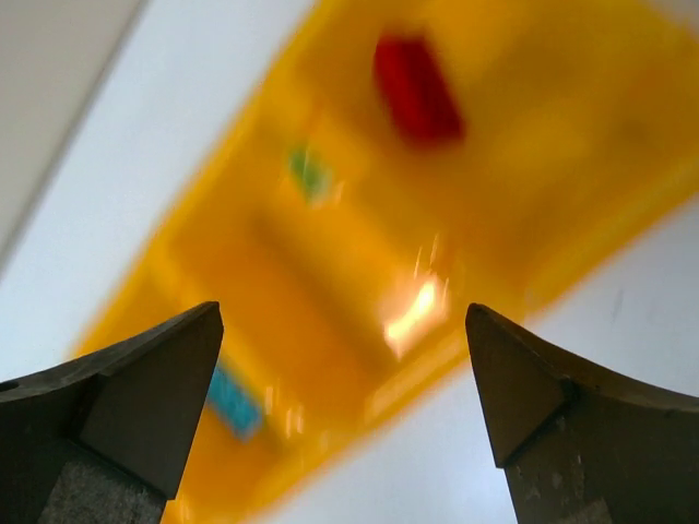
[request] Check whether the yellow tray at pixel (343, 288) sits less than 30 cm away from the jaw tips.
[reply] yes
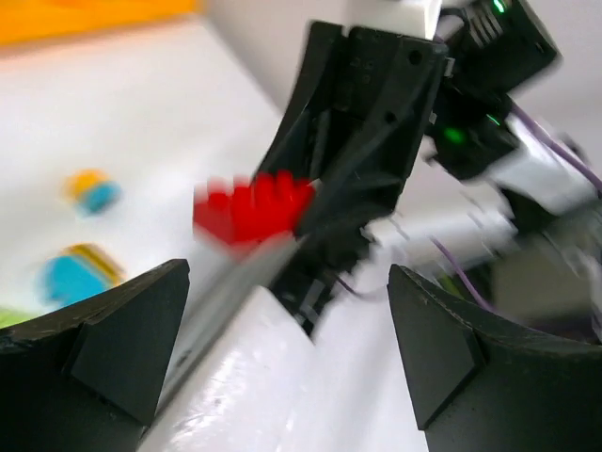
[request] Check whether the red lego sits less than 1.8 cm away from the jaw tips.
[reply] no
